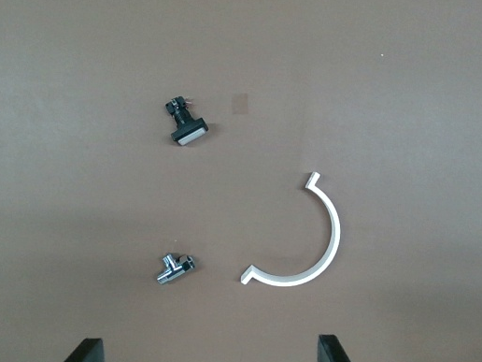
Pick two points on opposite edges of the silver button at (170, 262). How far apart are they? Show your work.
Real size ≈ 3.7 cm
Edges: (166, 254), (178, 276)
Size in pixels = sqrt((178 - 166)^2 + (276 - 254)^2) = 25 px
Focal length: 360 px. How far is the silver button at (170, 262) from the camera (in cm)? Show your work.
Depth = focal length * real size / size in pixels = 360 * 3.7 / 25 = 53.3 cm
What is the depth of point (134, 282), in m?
0.56
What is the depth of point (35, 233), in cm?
55.1
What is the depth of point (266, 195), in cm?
53.8
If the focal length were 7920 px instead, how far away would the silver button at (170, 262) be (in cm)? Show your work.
Depth = focal length * real size / size in pixels = 7920 * 3.7 / 25 = 1172.2 cm
